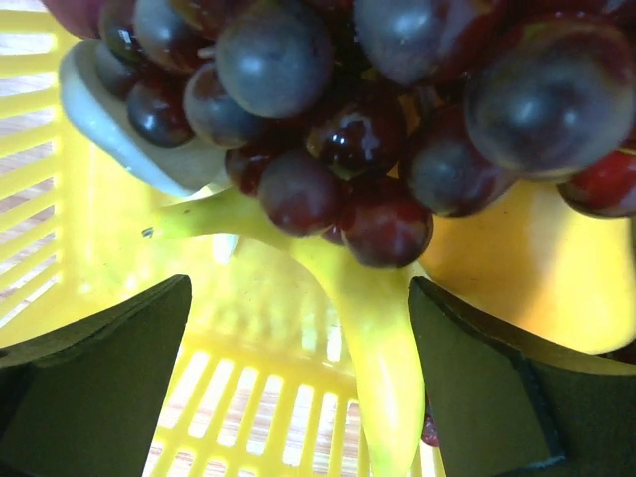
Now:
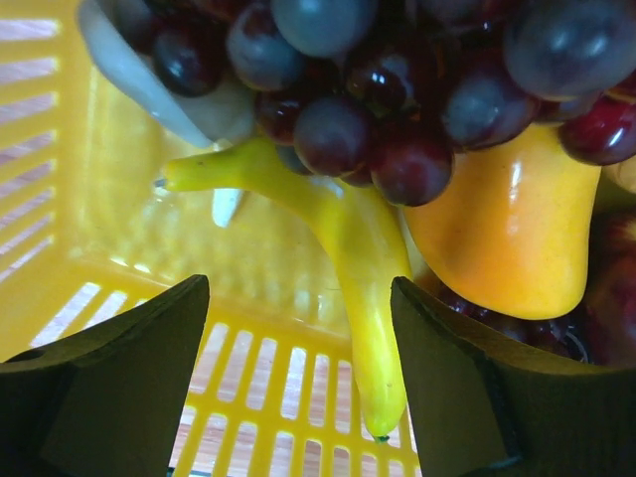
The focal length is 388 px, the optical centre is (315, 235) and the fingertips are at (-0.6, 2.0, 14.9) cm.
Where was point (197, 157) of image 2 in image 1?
[184, 204]
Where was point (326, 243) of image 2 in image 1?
[323, 287]
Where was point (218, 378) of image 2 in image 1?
[220, 417]
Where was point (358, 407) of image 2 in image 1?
[365, 453]
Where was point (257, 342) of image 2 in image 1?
[263, 378]
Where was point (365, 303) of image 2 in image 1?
[368, 343]
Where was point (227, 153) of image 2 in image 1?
[215, 199]
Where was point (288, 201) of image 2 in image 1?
[280, 245]
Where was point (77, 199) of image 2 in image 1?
[82, 239]
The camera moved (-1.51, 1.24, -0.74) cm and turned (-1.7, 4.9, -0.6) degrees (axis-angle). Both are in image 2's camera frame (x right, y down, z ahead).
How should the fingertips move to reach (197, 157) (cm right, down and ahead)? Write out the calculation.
Match in image 1: (184, 204)
Lens distortion: small
With the camera's turn undone = (184, 204) rotated by (1.7, -4.9, 0.6) degrees = (146, 190)
Disparity in x = 146 − 197 = -51 px
Pixels from centre = 146 − 315 = -169 px
Depth = (focal length × move right − pixels from centre × move ahead) / disparity = (388 × (-1.51) − (-169) × (-0.74)) / (-51) = (-585.88 − 125.06) / (-51) = -710.94 / (-51) = 13.9 cm
Right of the camera = (x − centre x) × depth / focal length = (197 − 315) × 13.9 / 388 = -4.2 cm
Down from the camera = (y − centre y) × depth / focal length = (157 − 235) × 13.9 / 388 = -2.8 cm
Offset = (right, down, depth) − fingertips = (-4.2, -2.8, 13.9) − (-0.6, 2.0, 14.9) = (-3.6, -4.8, -1.0) cm
If I closed now, would that point be between the fingertips? no
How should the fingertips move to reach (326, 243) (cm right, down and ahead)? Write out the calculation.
Match in image 1: (323, 287)
Lens distortion: small
With the camera's turn undone = (323, 287) rotated by (1.7, -4.9, 0.6) degrees = (289, 275)
Disparity in x = 289 − 326 = -37 px
Pixels from centre = 289 − 315 = -26 px
Depth = (focal length × move right − pixels from centre × move ahead) / disparity = (388 × (-1.51) − (-26) × (-0.74)) / (-37) = (-585.88 − 19.24) / (-37) = -605.12 / (-37) = 16.4 cm
Right of the camera = (x − centre x) × depth / focal length = (326 − 315) × 16.4 / 388 = 0.5 cm
Down from the camera = (y − centre y) × depth / focal length = (243 − 235) × 16.4 / 388 = 0.3 cm
Offset = (right, down, depth) − fingertips = (0.5, 0.3, 16.4) − (-0.6, 2.0, 14.9) = (1.1, -1.7, 1.5) cm
If I closed now, would that point be between the fingertips? no
